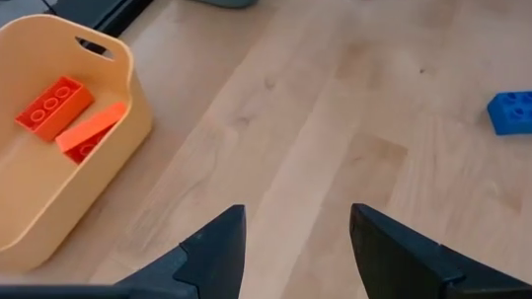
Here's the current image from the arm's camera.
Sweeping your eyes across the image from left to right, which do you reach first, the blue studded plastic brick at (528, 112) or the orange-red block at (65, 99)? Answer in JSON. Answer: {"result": "the orange-red block"}
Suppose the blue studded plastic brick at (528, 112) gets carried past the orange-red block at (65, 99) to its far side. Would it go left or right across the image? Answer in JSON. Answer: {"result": "left"}
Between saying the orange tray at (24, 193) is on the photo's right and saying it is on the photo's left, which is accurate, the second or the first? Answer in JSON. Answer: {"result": "the second"}
